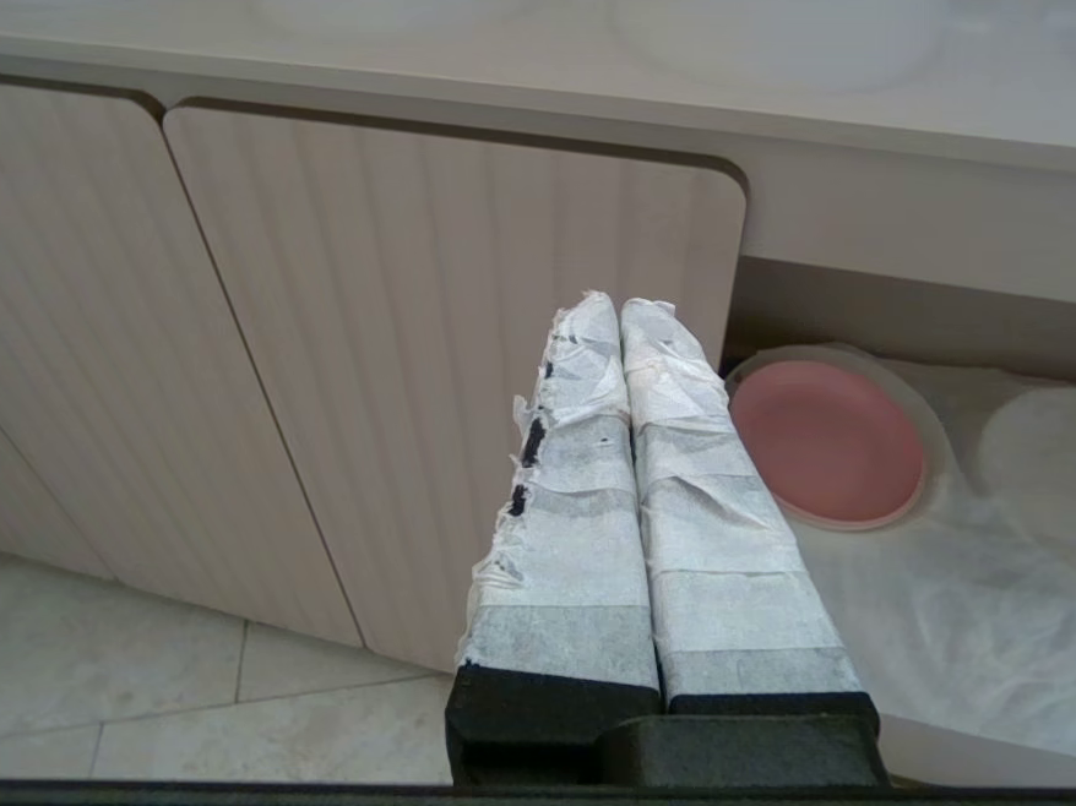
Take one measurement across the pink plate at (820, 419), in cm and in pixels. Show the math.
True span ≈ 20.0 cm
Edge pixels: (787, 361), (880, 525)
Span in pixels = sqrt((880 - 787)^2 + (525 - 361)^2) = 189 px
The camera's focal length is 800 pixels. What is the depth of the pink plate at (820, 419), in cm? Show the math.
Distance from the camera = focal length * true span / span in pixels = 800 * 20.0 / 189 = 84.7 cm
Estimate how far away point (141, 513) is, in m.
1.012
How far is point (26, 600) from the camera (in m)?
1.265
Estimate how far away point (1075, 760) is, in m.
0.812
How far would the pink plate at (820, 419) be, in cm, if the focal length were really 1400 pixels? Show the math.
Distance from the camera = focal length * true span / span in pixels = 1400 * 20.0 / 189 = 148.1 cm
